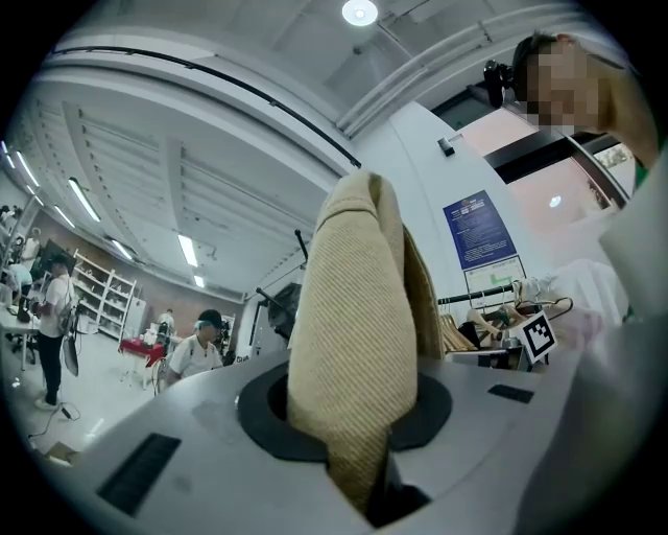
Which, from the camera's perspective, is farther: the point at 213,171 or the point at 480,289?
the point at 213,171

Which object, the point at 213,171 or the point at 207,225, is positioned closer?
the point at 213,171

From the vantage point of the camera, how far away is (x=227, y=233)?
207.7 cm

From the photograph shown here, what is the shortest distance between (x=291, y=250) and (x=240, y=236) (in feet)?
2.677

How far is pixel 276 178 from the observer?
1024 mm

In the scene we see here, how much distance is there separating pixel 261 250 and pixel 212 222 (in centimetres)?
88.4

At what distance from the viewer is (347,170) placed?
48.03 inches

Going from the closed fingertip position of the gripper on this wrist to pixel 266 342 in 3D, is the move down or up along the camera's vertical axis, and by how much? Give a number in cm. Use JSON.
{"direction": "down", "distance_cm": 45.4}

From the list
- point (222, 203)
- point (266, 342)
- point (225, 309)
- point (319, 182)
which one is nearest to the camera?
point (266, 342)

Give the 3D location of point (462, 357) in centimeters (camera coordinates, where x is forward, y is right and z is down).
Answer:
(19.4, 20.5, 14.8)

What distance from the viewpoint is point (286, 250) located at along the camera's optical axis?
2442 millimetres

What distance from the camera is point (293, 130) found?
91.7cm

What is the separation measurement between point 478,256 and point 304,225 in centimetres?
171.5

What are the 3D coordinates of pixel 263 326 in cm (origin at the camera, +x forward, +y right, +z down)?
(98.6, -49.9, 40.7)

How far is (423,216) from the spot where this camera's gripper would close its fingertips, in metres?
1.197

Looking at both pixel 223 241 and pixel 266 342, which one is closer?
pixel 266 342

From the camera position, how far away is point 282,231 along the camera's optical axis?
6.564 feet

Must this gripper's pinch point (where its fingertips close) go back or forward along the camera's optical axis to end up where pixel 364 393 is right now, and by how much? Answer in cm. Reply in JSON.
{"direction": "back", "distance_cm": 6.1}

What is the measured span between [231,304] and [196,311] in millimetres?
1099

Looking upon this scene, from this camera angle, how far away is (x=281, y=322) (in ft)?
1.801

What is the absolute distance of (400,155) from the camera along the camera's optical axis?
145.4 centimetres

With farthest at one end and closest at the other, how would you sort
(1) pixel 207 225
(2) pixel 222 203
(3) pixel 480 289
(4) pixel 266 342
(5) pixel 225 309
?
(5) pixel 225 309, (1) pixel 207 225, (2) pixel 222 203, (4) pixel 266 342, (3) pixel 480 289

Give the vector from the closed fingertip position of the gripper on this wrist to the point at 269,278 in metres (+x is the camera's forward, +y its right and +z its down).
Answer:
(3.287, -1.514, 0.204)

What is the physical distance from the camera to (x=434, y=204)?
981 mm

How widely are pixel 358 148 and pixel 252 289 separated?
16.057ft

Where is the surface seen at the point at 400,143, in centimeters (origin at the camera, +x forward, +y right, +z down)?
(150.8, 75.3, -146.1)

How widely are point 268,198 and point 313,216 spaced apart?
52.6 cm
